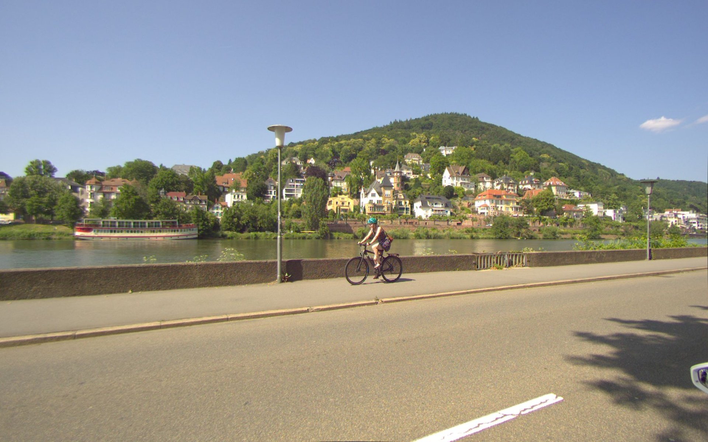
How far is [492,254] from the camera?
46.2 feet

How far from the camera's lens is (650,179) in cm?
2008

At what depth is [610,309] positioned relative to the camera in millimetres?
6928

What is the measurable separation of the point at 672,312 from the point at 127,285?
35.8ft

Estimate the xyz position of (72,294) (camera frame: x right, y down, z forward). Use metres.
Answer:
(-5.85, 1.41, 7.48)

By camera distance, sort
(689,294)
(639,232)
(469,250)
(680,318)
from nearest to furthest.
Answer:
(680,318) < (689,294) < (469,250) < (639,232)

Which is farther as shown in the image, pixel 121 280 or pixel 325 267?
pixel 325 267

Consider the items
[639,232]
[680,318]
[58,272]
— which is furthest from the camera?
[639,232]

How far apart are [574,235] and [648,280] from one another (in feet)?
32.3

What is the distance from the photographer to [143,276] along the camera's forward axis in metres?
8.09

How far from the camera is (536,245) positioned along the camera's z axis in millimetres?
17294

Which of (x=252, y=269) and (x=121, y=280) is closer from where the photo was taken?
(x=121, y=280)

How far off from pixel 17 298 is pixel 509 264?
47.8ft

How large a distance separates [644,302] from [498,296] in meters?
2.91

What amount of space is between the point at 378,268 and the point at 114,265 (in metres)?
6.03

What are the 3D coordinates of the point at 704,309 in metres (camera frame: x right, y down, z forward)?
(6.60, 1.57, 6.89)

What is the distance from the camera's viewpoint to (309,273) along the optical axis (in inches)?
399

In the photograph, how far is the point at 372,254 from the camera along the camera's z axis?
32.0 feet

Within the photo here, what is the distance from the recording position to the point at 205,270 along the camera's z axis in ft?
28.8

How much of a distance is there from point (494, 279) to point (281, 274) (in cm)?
602

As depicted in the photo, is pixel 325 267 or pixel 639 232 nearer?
pixel 325 267

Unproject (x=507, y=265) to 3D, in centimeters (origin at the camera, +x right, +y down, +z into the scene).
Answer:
(593, 158, 1430)

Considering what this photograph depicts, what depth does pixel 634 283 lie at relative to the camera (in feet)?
34.9
